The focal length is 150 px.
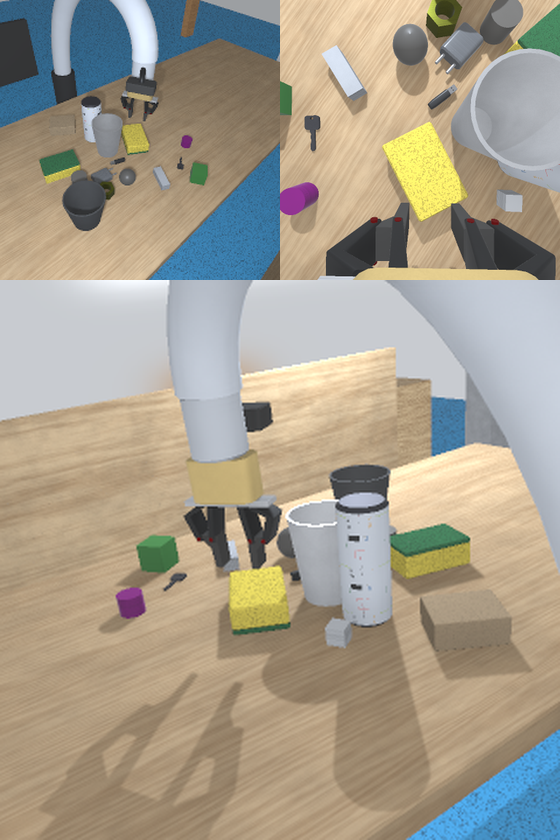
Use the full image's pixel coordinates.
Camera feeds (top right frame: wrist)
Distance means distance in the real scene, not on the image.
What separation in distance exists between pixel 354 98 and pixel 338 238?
185 mm

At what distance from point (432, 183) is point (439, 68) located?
0.152 m

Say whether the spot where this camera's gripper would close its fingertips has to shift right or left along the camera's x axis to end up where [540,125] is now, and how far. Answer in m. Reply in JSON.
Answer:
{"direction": "right", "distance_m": 0.098}

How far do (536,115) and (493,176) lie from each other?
96 millimetres

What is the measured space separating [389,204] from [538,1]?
1.140 feet

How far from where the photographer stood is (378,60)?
0.661ft

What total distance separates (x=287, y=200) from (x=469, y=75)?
0.273 m

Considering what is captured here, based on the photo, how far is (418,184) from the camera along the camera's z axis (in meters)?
0.167

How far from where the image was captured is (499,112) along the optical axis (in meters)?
0.182

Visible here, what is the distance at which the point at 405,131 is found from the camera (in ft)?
0.658

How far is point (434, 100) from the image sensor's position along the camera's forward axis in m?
0.191

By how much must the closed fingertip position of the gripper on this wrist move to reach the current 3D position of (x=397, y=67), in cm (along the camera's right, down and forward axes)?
(-3.9, -16.2, 7.6)

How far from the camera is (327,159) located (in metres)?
0.196

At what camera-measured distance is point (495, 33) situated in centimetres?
18.9

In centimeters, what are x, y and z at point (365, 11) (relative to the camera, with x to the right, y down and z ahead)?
(-7.4, -17.4, 20.2)

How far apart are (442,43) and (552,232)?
296mm

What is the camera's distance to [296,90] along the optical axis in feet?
0.644

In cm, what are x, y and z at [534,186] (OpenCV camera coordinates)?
(15.5, 6.2, 20.6)

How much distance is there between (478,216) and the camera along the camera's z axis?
20.2cm

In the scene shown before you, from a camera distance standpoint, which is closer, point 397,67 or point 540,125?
point 540,125

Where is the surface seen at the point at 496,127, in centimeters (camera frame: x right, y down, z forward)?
(9.7, -1.6, 19.2)
